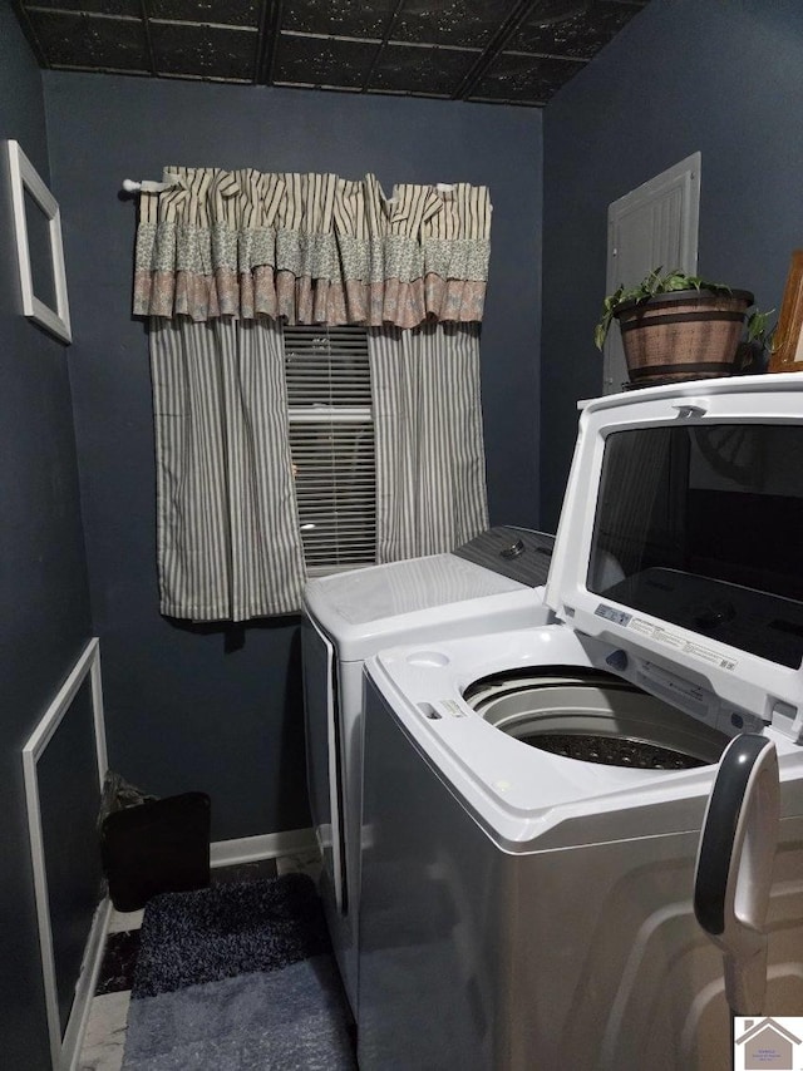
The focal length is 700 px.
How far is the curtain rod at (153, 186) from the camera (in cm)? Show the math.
Edges: (121, 186), (177, 187)
Real size ~ 16.6 cm
Size in the image = sqrt((177 - 121)**2 + (187 - 186)**2) = 56 px
Distance = focal length * real size / size in the image = 700 * 16.6 / 56 = 207.5 cm
